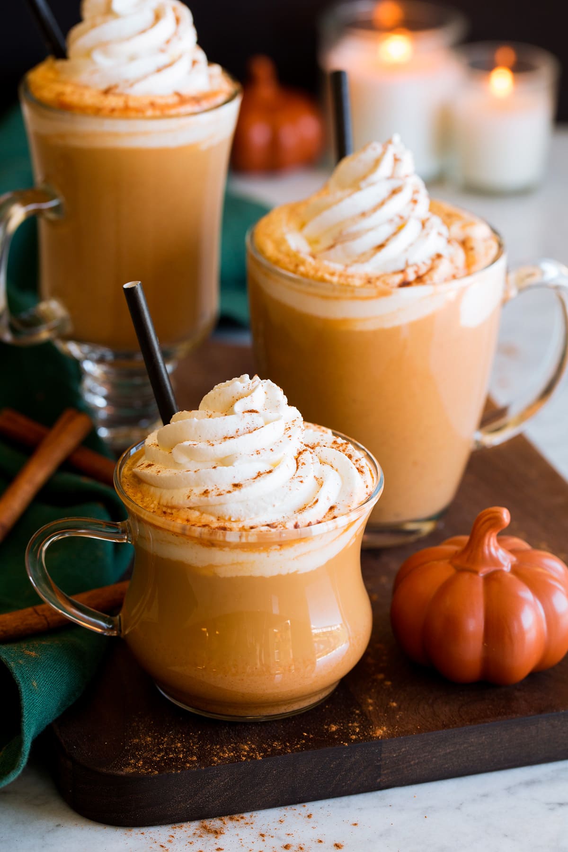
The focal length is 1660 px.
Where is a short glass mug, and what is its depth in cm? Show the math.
Location: (230, 607)
Endpoints: (28, 573), (370, 627)
Size in the image = √((370 - 28)² + (627 - 573)²) = 346 px
Physical size ≈ 10.4 cm
Distance = focal length · physical size / size in the image = 1660 · 10.4 / 346 = 49.9 cm
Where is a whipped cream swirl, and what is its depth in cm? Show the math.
Location: (252, 462)
Endpoints: (145, 450), (373, 477)
Size in the image = √((373 - 145)² + (477 - 450)²) = 230 px
Physical size ≈ 6.9 cm
Distance = focal length · physical size / size in the image = 1660 · 6.9 / 230 = 49.8 cm
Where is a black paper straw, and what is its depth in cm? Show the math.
Location: (150, 349)
Endpoints: (131, 281), (170, 419)
Size in the image = √((170 - 131)² + (419 - 281)²) = 143 px
Physical size ≈ 4.6 cm
Distance = focal length · physical size / size in the image = 1660 · 4.6 / 143 = 53.4 cm
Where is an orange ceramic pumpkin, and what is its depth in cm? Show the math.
Location: (274, 123)
Endpoints: (262, 56), (283, 168)
Size in the image = √((283 - 262)² + (168 - 56)²) = 114 px
Physical size ≈ 7.2 cm
Distance = focal length · physical size / size in the image = 1660 · 7.2 / 114 = 104.8 cm
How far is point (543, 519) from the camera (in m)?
0.624
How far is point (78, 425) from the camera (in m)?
0.634
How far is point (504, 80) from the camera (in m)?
1.002
